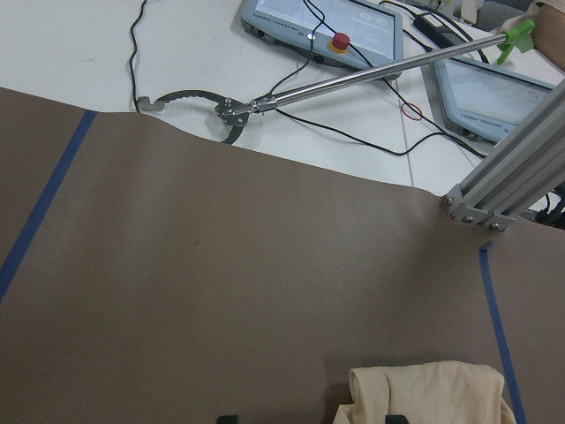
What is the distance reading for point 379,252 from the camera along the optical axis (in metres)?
0.381

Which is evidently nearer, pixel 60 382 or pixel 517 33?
pixel 60 382

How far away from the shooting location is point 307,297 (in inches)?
13.18

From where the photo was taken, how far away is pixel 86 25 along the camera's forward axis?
60.9 centimetres

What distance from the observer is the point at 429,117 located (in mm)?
724

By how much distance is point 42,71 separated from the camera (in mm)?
534

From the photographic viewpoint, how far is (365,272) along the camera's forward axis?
36.4 centimetres

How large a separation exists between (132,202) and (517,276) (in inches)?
14.79

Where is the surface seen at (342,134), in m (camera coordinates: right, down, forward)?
(0.091, -0.122, 0.631)

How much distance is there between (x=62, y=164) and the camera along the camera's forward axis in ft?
1.112

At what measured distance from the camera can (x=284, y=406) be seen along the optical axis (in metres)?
0.283

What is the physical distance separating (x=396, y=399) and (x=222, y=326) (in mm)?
136

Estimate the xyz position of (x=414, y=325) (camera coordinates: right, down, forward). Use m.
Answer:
(0.112, 0.094, 0.349)

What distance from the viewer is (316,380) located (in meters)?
0.300

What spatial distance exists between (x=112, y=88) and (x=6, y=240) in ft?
1.060

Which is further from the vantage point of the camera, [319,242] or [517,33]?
[517,33]

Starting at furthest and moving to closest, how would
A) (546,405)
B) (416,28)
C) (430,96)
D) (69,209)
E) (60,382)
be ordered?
(416,28)
(430,96)
(546,405)
(69,209)
(60,382)

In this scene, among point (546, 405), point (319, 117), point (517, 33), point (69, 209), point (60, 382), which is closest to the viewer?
point (60, 382)

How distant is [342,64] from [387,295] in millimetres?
482

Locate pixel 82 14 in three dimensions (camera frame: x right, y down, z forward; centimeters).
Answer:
(-30.4, -30.4, 62.1)

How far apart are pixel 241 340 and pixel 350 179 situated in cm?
20.4

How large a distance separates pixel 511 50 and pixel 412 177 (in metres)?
0.485

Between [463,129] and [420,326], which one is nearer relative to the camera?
[420,326]
